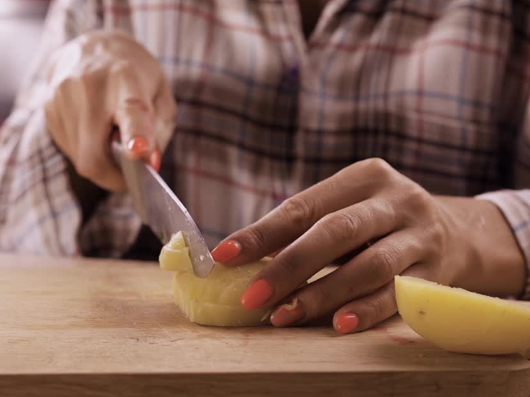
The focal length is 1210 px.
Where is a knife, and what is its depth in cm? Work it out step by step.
Location: (162, 209)
Endpoints: (111, 143), (210, 271)
Size in the image = sqrt((210 - 111)^2 + (271 - 143)^2) = 162 px
True size: about 9.7 cm
Depth = focal length * true size / size in the image = 1210 * 9.7 / 162 = 72.5 cm
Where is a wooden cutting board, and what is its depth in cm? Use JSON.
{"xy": [155, 352], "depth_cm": 56.9}
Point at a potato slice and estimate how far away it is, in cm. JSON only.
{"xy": [470, 318], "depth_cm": 56.0}
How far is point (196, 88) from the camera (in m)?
1.005
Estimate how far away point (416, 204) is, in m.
0.676
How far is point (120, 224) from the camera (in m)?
0.992
